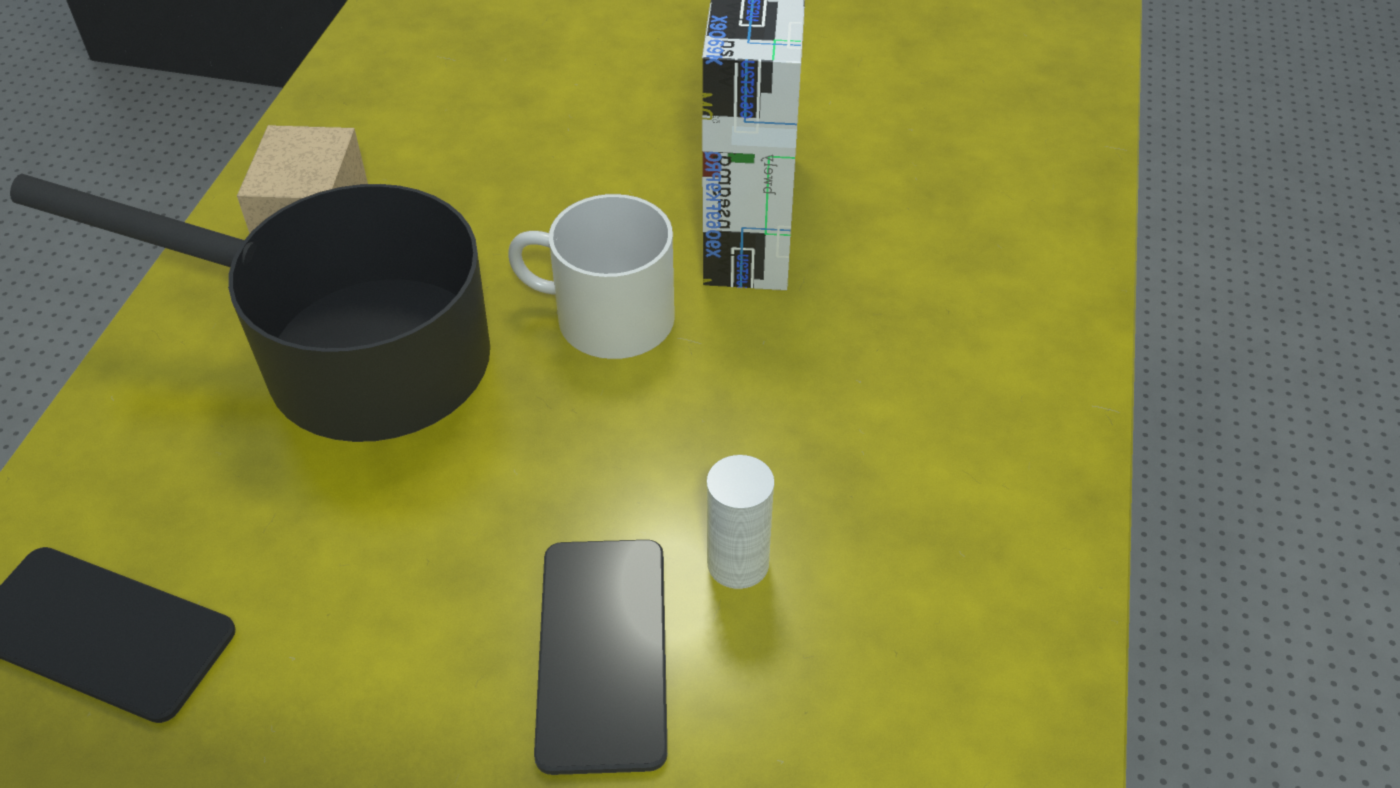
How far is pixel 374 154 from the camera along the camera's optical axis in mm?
1154

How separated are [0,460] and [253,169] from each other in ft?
3.235

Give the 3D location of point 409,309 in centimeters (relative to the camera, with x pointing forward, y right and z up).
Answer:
(102.2, -22.2, 6.5)

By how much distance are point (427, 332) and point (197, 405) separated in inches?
7.98

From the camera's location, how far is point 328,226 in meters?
0.993

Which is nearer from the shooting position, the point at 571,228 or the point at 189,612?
the point at 189,612

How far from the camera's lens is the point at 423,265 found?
3.371ft

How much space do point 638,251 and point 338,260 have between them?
0.229 metres

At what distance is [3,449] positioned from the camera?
1.790 metres

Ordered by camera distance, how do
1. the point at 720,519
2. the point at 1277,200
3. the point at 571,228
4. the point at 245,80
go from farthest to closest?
the point at 245,80
the point at 1277,200
the point at 571,228
the point at 720,519

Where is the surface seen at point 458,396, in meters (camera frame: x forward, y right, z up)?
(0.954, -0.173, -0.002)

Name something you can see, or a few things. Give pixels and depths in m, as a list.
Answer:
- box [749,140]: 0.934 m
- cylinder [739,520]: 0.802 m

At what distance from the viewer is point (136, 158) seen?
7.226 ft

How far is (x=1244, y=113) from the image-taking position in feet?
7.448

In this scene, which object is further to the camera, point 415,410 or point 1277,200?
point 1277,200

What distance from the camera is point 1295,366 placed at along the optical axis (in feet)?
6.169

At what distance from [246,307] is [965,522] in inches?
20.47

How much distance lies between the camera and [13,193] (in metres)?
0.937
